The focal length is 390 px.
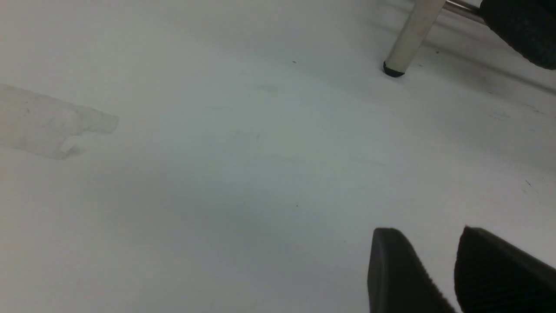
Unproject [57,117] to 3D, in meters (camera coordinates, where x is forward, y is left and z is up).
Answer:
(0.261, 0.147, 0.029)

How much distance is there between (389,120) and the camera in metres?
0.356

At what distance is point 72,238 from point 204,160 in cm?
9.3

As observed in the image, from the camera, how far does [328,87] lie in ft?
1.195

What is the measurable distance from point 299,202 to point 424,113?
182mm

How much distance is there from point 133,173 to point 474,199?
259 mm

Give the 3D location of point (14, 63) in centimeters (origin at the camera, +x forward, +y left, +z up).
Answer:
(28.1, 19.0, 7.0)

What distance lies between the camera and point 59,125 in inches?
10.10

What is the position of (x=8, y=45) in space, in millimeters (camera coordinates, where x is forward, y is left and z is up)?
(291, 202, 86)

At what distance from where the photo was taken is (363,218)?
0.273 meters

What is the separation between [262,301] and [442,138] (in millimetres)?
235

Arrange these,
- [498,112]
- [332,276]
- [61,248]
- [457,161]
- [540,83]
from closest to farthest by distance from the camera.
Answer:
[61,248] → [332,276] → [457,161] → [498,112] → [540,83]

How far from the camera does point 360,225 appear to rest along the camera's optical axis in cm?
26.9

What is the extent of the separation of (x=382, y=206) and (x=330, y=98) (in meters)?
0.116

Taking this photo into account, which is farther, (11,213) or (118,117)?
(118,117)

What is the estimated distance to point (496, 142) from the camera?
0.377m

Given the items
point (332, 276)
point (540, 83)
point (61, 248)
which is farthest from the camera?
point (540, 83)

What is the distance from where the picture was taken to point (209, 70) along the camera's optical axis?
33.5 cm

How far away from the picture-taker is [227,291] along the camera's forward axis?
0.215 m

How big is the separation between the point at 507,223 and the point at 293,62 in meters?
0.229

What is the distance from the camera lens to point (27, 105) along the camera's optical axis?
26.0 centimetres

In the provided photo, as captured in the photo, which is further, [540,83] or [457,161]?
[540,83]

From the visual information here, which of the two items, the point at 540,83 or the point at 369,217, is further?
the point at 540,83
